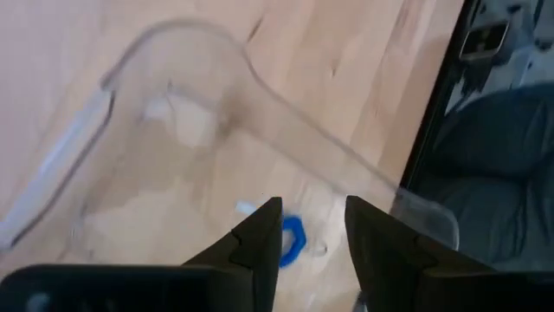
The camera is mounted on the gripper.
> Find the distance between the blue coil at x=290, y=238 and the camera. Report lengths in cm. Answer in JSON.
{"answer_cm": 26.8}
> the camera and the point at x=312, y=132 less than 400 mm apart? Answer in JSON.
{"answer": true}
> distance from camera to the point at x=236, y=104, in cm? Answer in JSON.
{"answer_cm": 24.1}
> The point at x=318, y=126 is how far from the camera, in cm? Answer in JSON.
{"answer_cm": 28.0}
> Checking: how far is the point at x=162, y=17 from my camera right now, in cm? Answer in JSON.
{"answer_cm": 20.9}
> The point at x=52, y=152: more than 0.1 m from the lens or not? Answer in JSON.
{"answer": true}
